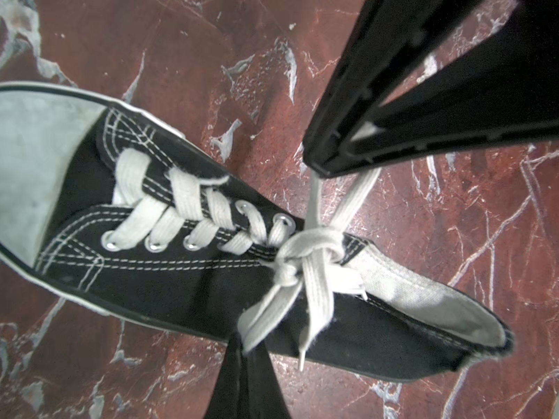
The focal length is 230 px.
[request] How far does the hand have to reach forward to get level with the scuffed white toe cap seen at x=13, y=136?
a. 0.7 centimeters
b. 1.8 centimeters
c. 2.9 centimeters
d. 1.2 centimeters
[reply] c
[request] What move in the plane perpendicular to the gripper's axis makes the tool tip face the scuffed white toe cap seen at x=13, y=136 head-on?
a. 8.8 centimeters right and 7.1 centimeters up
b. 8.8 centimeters right and 7.1 centimeters down
c. 8.8 centimeters left and 7.1 centimeters down
d. 8.8 centimeters left and 7.1 centimeters up
[reply] d
